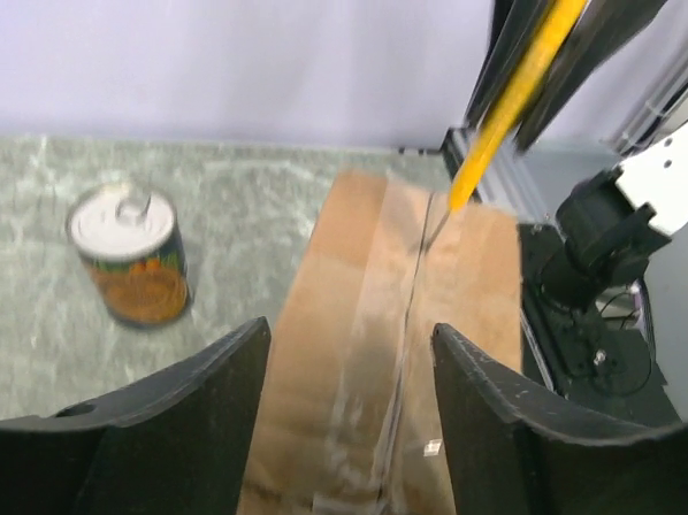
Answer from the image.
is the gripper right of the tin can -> Yes
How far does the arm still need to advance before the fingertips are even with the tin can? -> Around 15.5 centimeters
